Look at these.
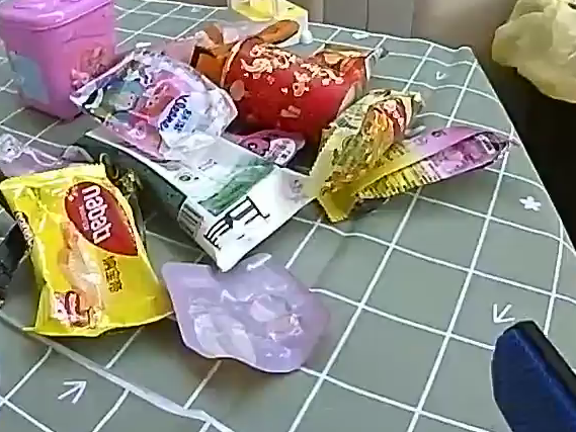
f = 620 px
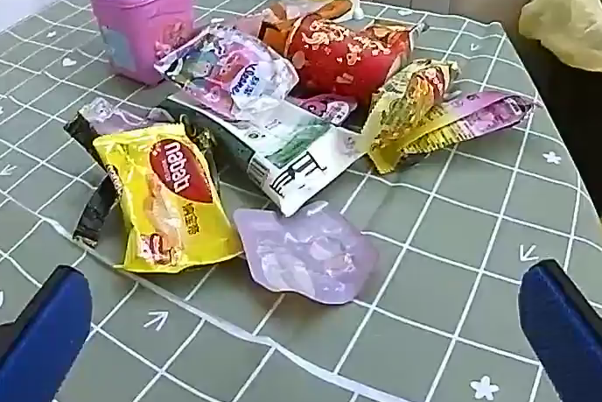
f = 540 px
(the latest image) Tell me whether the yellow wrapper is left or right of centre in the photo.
left
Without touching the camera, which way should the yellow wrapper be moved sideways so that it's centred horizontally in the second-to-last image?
right
